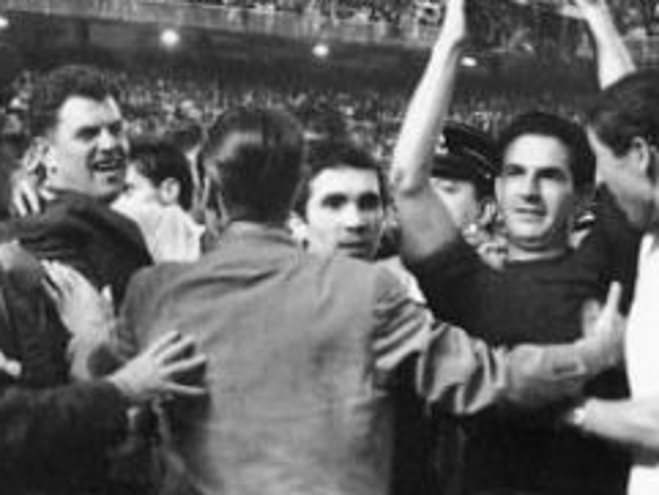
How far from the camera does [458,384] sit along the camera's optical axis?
11.9ft

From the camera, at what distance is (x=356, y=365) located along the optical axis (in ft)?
11.9

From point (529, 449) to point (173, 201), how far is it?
2.50m

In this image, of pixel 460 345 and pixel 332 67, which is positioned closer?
pixel 460 345

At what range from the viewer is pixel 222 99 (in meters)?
45.0

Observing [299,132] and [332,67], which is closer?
[299,132]

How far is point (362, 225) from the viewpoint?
4327 mm

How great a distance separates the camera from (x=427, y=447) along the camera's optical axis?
4.39 m

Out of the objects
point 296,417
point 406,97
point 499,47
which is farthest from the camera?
point 406,97

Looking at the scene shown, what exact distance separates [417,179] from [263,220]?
56 cm

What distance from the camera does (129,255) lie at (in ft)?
15.0

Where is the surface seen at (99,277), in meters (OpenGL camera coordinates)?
(-0.58, -0.08, -4.49)

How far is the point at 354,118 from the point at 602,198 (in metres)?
39.3

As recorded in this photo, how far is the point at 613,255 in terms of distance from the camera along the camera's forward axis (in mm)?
4234

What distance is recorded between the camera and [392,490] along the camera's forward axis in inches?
168

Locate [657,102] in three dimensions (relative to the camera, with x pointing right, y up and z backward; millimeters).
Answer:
(750, 332, -3914)

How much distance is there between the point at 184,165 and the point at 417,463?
2.10 meters

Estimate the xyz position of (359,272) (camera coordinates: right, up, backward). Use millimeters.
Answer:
(66, -53, -3697)

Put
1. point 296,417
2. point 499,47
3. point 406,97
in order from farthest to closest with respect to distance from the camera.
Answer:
point 406,97, point 499,47, point 296,417

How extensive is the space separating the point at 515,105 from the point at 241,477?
4149 cm

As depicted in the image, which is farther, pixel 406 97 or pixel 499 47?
pixel 406 97

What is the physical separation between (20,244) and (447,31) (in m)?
1.20

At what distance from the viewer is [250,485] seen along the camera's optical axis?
361cm
